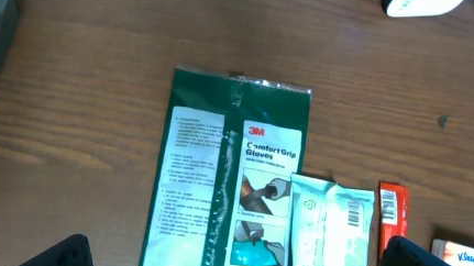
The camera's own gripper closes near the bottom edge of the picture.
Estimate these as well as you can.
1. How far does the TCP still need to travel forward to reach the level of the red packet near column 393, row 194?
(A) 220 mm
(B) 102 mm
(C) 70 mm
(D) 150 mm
A
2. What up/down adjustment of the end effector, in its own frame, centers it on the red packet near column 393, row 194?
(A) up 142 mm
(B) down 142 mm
B
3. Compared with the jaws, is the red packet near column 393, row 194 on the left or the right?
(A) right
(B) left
A
